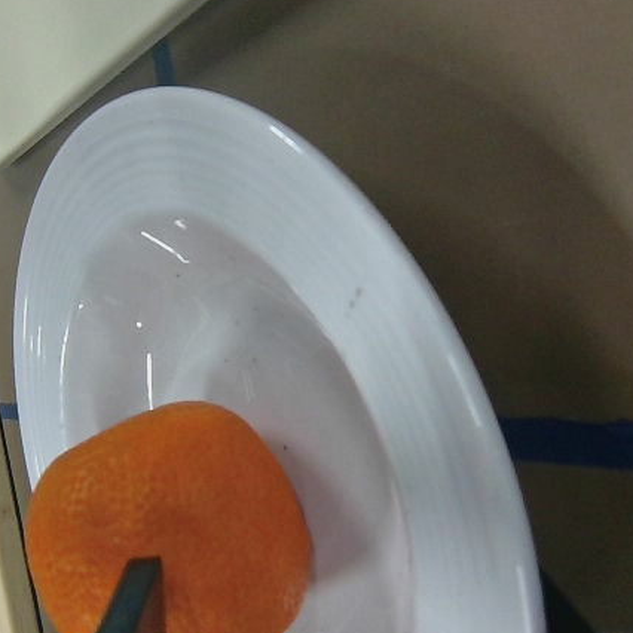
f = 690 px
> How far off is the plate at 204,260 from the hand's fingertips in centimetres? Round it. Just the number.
9
